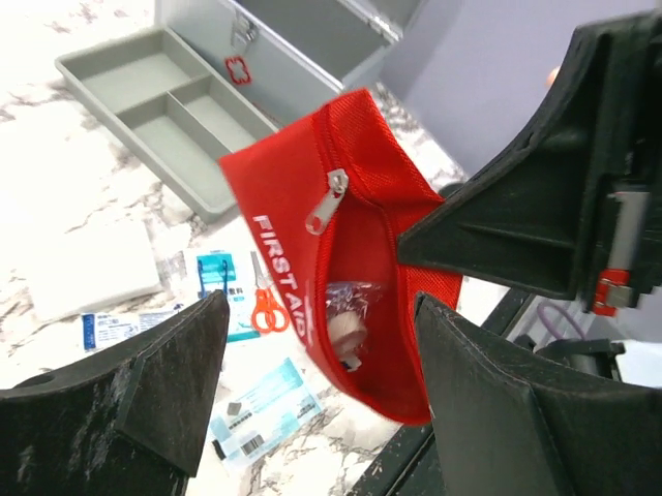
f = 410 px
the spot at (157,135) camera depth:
44.9 centimeters
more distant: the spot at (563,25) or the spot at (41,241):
the spot at (563,25)
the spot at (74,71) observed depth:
42.8 centimeters
